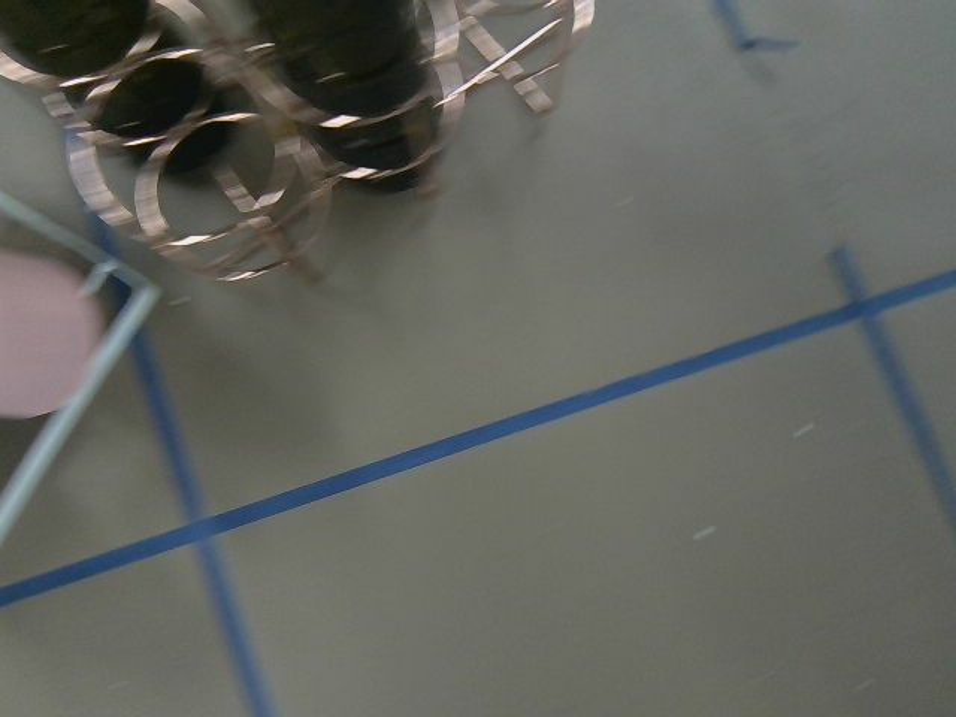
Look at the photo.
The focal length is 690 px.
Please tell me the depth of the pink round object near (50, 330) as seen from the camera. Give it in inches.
12.1 in

